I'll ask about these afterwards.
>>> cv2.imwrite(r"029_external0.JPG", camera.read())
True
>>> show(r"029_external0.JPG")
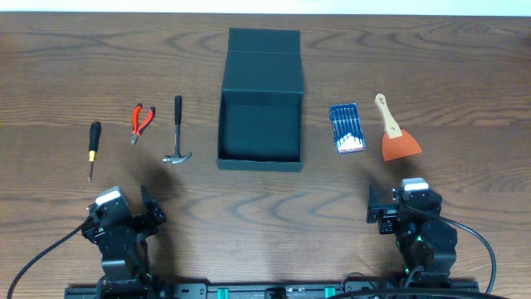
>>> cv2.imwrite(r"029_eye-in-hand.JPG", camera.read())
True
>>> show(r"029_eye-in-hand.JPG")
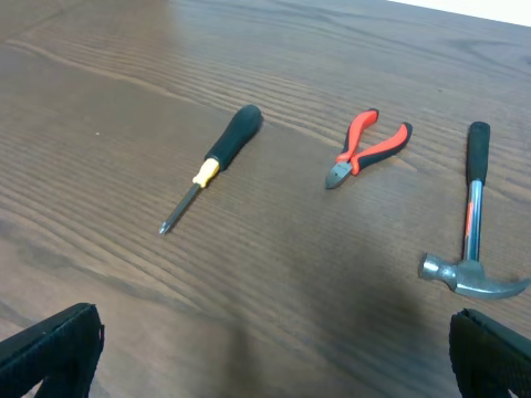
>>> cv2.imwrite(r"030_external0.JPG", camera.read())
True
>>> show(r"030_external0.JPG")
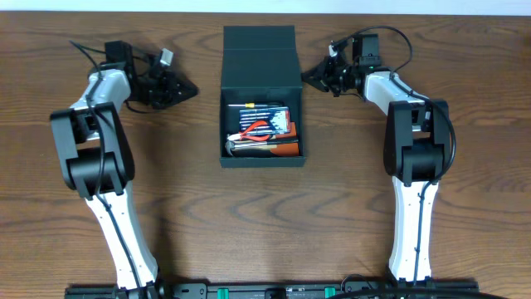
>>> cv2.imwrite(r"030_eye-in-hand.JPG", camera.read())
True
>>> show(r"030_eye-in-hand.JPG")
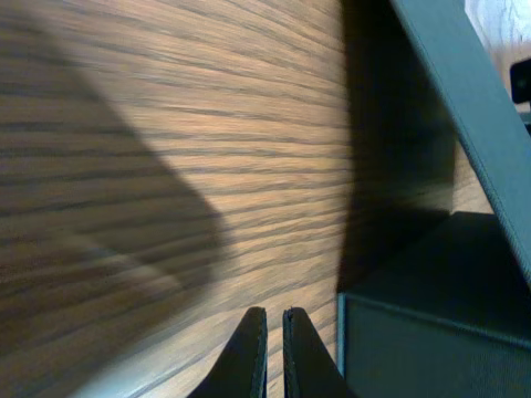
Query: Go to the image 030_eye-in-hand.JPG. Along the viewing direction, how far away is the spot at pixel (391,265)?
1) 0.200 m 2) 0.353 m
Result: 1
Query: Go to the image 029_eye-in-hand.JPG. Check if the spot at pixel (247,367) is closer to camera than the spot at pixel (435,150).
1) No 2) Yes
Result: 2
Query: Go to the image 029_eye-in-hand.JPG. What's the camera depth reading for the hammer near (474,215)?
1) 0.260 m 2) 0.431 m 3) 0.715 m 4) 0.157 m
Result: 1
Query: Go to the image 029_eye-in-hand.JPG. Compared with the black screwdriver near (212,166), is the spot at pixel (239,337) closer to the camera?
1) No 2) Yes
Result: 2
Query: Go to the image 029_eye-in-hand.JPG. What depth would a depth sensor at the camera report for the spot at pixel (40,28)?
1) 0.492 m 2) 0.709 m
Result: 1
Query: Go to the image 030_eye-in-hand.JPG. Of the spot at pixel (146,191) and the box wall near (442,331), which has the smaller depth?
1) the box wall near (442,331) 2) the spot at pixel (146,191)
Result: 2
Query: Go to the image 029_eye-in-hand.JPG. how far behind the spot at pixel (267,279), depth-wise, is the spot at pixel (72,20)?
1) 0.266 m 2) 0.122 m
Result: 1
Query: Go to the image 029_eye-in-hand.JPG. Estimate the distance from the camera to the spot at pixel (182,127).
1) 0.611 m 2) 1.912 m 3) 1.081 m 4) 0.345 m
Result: 4
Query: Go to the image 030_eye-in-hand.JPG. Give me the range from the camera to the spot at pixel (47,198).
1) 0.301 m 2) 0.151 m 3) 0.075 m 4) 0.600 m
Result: 3
